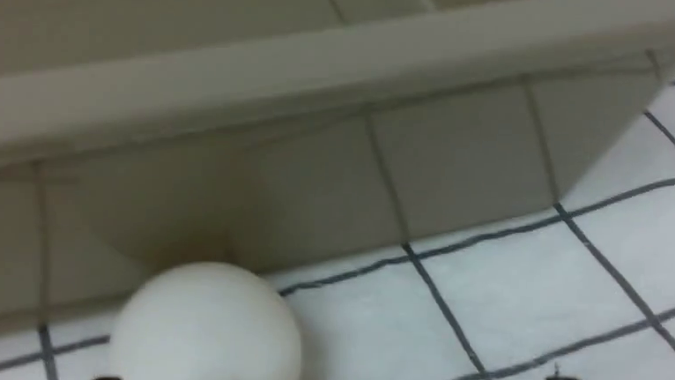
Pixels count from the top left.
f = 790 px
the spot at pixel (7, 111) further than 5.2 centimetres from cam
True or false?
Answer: true
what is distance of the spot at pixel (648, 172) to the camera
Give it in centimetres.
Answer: 24.2 centimetres
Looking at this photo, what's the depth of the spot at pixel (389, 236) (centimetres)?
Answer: 19.9 centimetres
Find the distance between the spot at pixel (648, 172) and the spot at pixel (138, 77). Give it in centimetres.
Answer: 18.0 centimetres
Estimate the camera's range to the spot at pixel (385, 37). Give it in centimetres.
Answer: 11.8 centimetres
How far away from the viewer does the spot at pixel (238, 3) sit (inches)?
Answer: 10.6 inches
